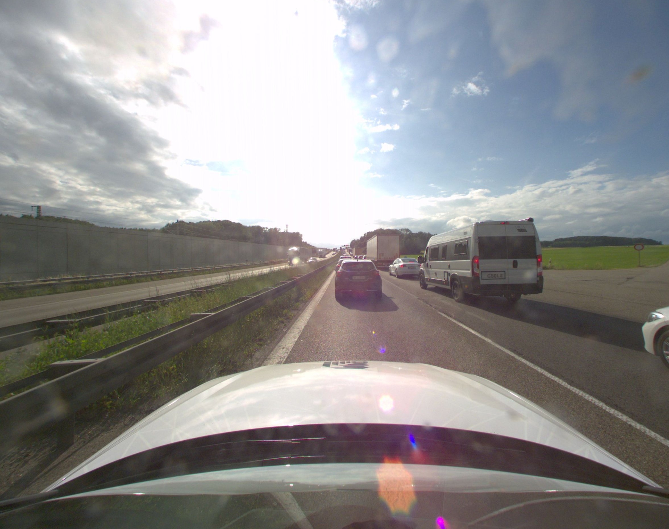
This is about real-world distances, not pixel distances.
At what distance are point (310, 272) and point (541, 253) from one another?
10.7 m

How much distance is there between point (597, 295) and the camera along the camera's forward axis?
381 inches

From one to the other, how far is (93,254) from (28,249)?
18.4 ft

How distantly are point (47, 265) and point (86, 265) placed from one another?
11.6ft

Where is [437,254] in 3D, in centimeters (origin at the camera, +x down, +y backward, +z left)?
(-39, -1081, -409)

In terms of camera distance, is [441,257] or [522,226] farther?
[441,257]

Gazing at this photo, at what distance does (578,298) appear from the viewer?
9.08 meters

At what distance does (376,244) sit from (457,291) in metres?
21.7

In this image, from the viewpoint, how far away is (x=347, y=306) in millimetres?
8583

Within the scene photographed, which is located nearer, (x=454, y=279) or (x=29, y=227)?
(x=454, y=279)

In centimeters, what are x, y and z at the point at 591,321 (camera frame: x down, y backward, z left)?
(125, -598, -569)

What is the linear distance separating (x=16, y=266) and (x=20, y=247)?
1533 millimetres

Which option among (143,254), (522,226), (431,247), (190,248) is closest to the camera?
(522,226)

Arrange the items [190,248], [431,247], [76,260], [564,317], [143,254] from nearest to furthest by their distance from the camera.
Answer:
[564,317] < [431,247] < [76,260] < [143,254] < [190,248]

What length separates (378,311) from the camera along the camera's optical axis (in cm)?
778

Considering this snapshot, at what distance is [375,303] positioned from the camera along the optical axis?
9179 mm

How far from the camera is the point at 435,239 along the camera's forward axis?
11.3 m

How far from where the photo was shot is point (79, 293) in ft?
59.7

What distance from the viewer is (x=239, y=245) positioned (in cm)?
6603

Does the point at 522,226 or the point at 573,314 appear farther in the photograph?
the point at 522,226

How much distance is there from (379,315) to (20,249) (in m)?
29.3

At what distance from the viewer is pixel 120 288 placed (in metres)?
20.1

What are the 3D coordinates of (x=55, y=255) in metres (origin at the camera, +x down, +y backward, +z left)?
(-0.79, -24.37, 23.95)
